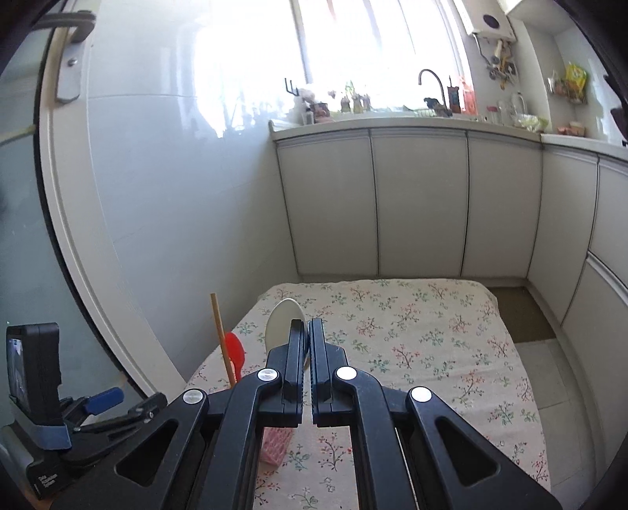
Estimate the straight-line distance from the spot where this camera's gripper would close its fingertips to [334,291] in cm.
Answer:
49.1

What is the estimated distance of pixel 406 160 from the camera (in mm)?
824

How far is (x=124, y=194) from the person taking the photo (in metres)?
0.362

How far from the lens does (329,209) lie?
1.020 meters

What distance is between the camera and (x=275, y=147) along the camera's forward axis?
95.9 cm

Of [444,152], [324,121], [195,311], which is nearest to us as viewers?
[195,311]

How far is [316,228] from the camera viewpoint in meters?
1.083

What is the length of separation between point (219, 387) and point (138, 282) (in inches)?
10.52

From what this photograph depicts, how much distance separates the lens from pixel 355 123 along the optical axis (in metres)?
0.809

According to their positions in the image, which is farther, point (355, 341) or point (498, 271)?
point (498, 271)

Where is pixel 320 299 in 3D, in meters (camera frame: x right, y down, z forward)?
(0.033, 0.086, 0.595)

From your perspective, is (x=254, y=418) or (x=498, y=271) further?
(x=498, y=271)

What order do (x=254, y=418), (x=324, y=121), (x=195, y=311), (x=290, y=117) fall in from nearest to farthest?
1. (x=254, y=418)
2. (x=195, y=311)
3. (x=290, y=117)
4. (x=324, y=121)

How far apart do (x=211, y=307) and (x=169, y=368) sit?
0.301m

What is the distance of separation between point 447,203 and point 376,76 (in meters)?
1.040

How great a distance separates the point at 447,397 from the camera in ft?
0.963

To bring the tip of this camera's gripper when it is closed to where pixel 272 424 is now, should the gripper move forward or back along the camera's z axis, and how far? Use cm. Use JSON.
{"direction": "back", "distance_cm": 6.2}

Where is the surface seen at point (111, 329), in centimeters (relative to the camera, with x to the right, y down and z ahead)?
(-26.5, 8.7, 23.9)

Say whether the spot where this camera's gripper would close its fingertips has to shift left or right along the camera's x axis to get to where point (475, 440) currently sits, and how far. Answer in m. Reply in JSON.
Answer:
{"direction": "right", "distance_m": 0.045}

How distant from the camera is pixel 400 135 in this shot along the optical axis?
0.787 metres

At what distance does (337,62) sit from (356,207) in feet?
3.802

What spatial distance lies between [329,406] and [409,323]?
1.491 feet

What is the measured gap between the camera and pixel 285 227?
1.081m

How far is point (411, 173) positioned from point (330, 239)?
46.4 centimetres

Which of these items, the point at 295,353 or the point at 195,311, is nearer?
the point at 295,353

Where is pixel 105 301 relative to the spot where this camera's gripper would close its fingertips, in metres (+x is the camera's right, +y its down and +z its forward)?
(-0.267, 0.012, 0.105)

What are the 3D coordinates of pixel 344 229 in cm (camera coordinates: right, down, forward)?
(16.4, -15.7, 104.2)
